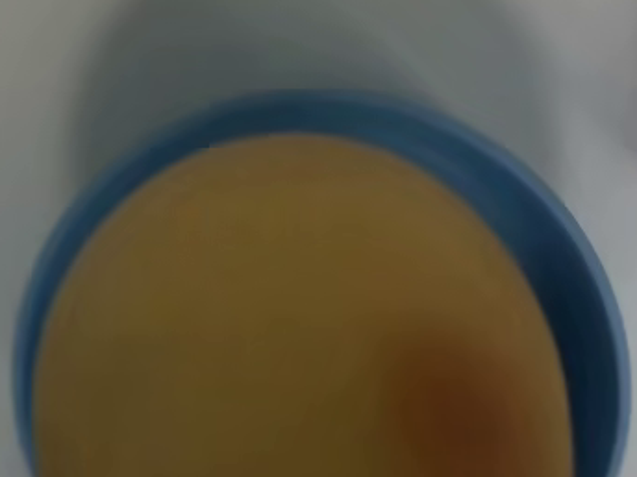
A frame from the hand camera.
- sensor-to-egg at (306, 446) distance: 84 mm
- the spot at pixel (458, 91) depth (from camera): 246 mm
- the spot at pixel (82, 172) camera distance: 254 mm
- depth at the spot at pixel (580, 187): 248 mm
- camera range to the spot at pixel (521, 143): 247 mm
